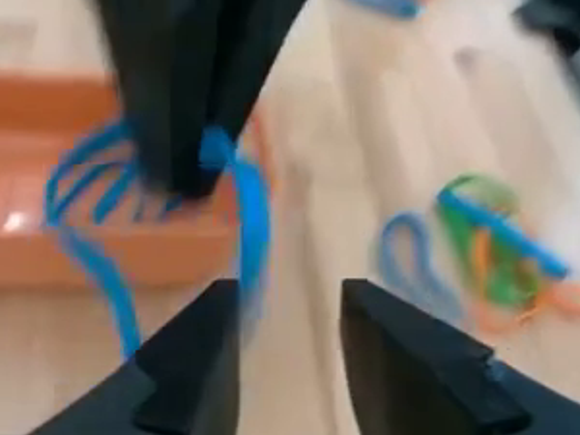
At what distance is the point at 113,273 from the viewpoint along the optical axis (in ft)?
0.810

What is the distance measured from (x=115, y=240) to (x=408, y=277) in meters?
0.161

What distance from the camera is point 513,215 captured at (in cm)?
34.6

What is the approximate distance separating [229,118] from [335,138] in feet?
0.796

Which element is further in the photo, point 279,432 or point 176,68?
point 279,432

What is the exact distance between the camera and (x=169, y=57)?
11.5 centimetres

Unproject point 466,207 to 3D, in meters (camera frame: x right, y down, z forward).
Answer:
(0.091, -0.005, 0.337)

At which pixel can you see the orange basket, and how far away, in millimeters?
[6,174], 281 millimeters

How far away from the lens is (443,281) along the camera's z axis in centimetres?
32.8

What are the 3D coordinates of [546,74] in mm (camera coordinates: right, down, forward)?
(185, -104, 471)

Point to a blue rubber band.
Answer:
[116,223]

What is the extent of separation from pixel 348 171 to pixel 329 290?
8.0 cm

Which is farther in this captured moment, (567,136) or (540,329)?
(567,136)

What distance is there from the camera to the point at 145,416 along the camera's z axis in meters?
0.061

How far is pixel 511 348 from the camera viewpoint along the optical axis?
317 millimetres

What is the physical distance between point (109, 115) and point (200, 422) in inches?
10.21

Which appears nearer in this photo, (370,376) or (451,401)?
(451,401)

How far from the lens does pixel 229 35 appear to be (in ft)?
0.406

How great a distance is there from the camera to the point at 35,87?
278 mm
